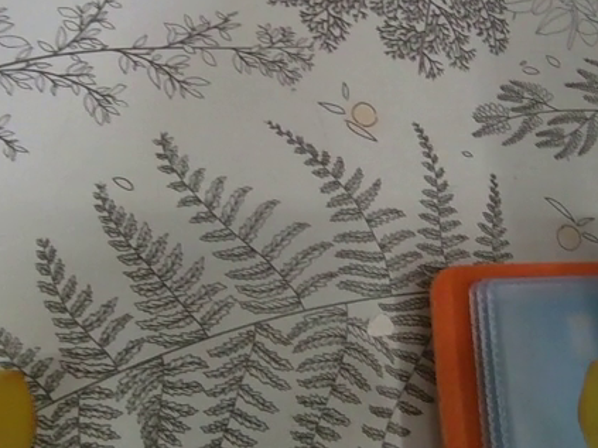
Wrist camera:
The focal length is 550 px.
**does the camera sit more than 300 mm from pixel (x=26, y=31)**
nope

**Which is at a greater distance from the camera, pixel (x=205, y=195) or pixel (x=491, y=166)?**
pixel (x=491, y=166)

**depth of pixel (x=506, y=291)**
144 mm

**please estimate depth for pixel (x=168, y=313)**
132 mm

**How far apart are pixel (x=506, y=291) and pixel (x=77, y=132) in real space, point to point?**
116 mm

